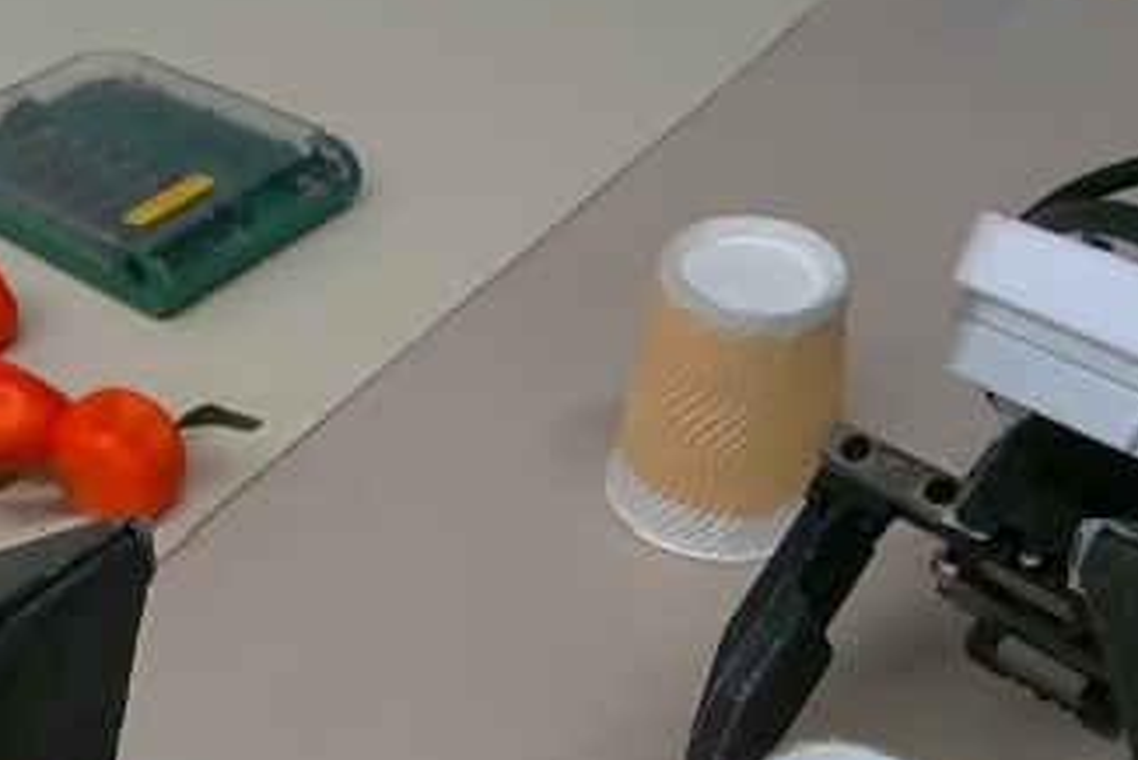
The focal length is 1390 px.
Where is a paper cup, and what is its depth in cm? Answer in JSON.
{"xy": [740, 372], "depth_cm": 38.5}
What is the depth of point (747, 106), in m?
0.626
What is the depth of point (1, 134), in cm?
57.4
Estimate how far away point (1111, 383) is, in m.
0.218
